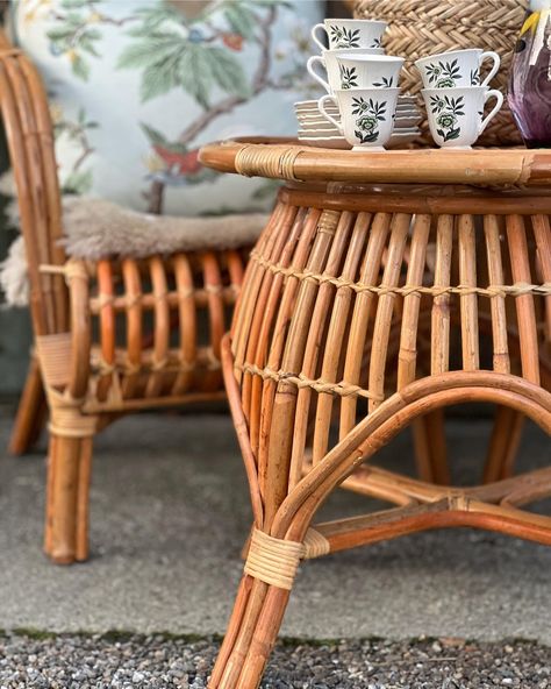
The nearer to the camera, of the stack of saucers at 336,140 and point 550,563, is the stack of saucers at 336,140.
Measured from the camera, the farther of point 73,540 and the teacup rim at 373,57 is point 73,540.
The distance of the white teacup at 457,69 from the stack of saucers at 336,140 is about 0.18 meters.
From the lens, the chair leg at 68,498 is about 2.37 meters away.
Measured point to point, the chair leg at 68,498 and the teacup rim at 373,57 are 0.85 meters apart.
